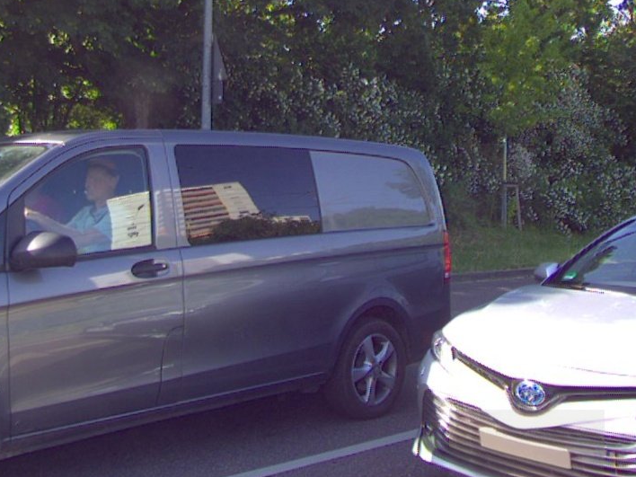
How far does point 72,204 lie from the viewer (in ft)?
19.2

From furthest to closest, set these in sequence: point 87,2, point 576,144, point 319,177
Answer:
point 576,144 → point 87,2 → point 319,177

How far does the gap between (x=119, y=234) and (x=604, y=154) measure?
2713 cm

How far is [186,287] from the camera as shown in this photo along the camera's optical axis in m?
4.91

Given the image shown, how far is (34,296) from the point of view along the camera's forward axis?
431 cm

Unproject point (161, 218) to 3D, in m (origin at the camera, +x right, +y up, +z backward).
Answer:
(-0.87, 0.11, -4.86)

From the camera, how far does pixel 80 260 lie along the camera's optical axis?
14.7 ft

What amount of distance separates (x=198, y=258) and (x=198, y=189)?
0.44 metres

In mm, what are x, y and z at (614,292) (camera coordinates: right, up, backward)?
(1536, -264, -4884)

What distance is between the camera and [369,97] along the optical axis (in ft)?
71.3

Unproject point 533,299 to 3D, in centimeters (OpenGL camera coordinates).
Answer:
(113, -30, -491)

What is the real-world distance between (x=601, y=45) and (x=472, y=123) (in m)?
8.42

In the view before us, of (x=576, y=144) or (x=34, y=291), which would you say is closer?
(x=34, y=291)

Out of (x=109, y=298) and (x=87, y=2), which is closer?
(x=109, y=298)

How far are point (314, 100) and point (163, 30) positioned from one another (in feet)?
19.6

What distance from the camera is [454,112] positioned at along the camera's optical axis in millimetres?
25556

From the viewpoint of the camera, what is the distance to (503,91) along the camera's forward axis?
923 inches

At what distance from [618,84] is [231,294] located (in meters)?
31.6

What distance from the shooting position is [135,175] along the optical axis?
203 inches

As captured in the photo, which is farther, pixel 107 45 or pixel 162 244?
pixel 107 45

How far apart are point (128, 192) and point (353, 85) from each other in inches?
656

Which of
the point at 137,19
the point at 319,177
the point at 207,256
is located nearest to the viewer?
the point at 207,256

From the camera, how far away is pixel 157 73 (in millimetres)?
14738
